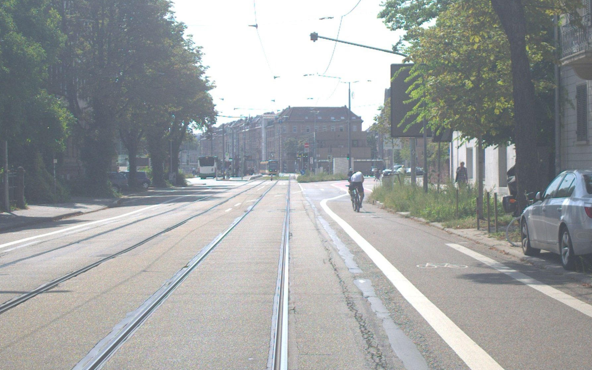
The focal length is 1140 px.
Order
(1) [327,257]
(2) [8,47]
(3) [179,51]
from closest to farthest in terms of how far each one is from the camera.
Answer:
(1) [327,257]
(2) [8,47]
(3) [179,51]

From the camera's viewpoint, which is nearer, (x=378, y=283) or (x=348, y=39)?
(x=378, y=283)

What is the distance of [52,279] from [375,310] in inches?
220

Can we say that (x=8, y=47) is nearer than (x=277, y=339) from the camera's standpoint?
No

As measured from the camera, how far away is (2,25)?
37.1 metres

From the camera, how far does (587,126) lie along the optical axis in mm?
35100

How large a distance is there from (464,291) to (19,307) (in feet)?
17.7

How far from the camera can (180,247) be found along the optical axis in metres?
22.0

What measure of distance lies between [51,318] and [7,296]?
220 cm

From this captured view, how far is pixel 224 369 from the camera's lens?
28.1 ft

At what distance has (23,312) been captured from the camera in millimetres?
12141

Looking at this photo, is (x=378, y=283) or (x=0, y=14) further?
(x=0, y=14)

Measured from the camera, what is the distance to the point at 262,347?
31.7 ft

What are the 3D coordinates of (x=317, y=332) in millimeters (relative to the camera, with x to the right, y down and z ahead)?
(200, 1367, 10602)

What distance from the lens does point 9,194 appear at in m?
43.7

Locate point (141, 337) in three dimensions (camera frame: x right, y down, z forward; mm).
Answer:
(-1405, 1372, 10319)

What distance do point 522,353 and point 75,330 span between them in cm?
416

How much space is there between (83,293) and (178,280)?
6.77 ft

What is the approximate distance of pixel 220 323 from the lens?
36.8 feet

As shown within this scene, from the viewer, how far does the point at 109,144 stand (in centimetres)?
6693

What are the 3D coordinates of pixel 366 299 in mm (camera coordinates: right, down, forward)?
(812, 1313, 13150)

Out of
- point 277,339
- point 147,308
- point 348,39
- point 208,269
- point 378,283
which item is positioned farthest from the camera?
point 348,39

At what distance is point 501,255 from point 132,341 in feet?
35.9
